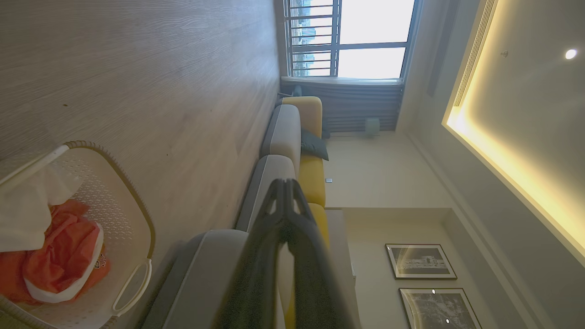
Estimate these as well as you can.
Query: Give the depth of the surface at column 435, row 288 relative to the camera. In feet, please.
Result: approximately 7.0 feet
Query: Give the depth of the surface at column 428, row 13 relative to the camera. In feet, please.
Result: approximately 10.8 feet
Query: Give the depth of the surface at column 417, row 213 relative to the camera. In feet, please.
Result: approximately 8.7 feet
